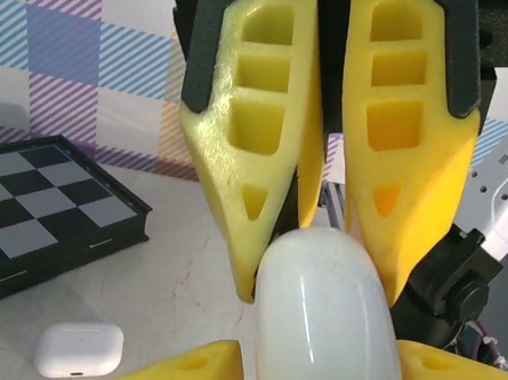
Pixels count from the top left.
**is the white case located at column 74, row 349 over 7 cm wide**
no

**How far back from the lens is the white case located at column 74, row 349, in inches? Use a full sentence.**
The distance between the lens and the white case located at column 74, row 349 is 13.1 in.

